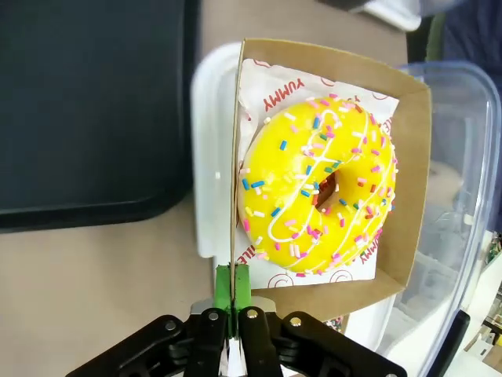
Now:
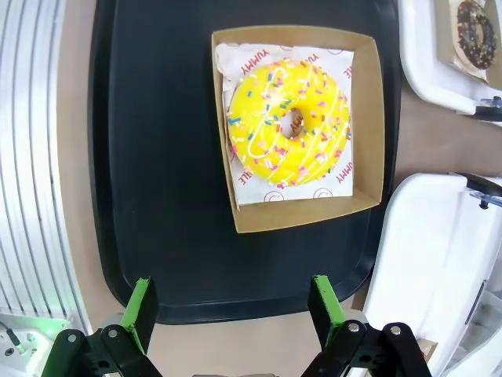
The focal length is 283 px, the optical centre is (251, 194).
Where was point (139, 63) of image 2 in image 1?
out of view
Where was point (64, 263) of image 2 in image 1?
out of view
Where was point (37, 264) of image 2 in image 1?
out of view
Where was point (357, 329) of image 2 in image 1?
on the gripper
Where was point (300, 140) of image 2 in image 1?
moved
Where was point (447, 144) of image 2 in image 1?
[300, 31]
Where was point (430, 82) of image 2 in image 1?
out of view
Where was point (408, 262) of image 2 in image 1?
hidden
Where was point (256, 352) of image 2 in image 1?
[76, 287]
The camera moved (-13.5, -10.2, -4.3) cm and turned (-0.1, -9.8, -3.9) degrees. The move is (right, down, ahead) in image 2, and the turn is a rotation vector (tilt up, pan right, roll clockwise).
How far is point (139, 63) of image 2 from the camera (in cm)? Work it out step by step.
In image 1: out of view, so can't triangulate
Depth ~ 19.0 cm
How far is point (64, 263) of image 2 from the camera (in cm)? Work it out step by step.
In image 1: out of view, so can't triangulate
Depth ~ 33.8 cm
